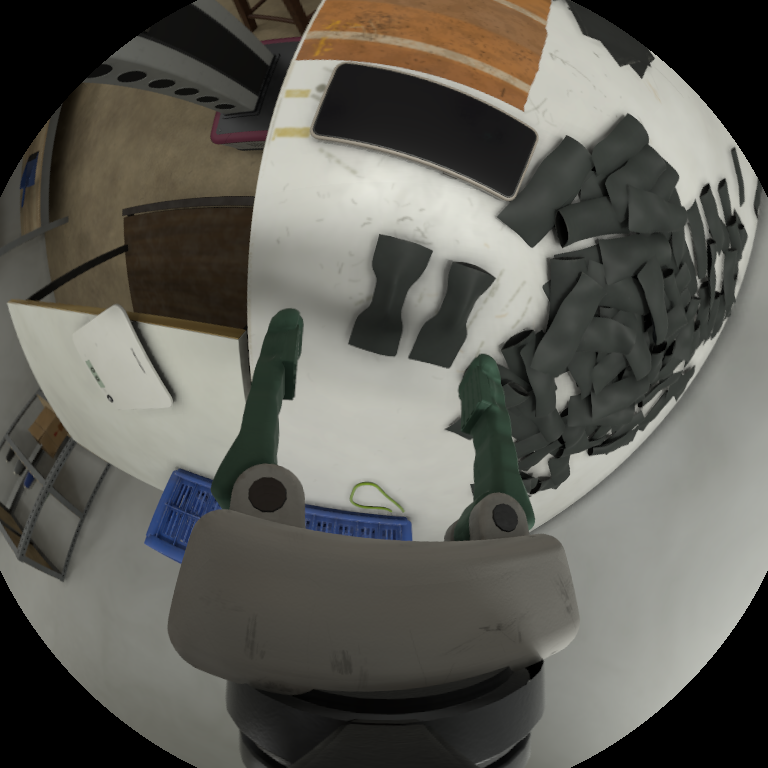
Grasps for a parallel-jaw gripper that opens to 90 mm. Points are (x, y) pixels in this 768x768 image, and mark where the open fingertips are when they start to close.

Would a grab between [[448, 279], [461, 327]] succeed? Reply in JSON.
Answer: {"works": false, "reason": "too_narrow"}

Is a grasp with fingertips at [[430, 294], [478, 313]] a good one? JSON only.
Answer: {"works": true}

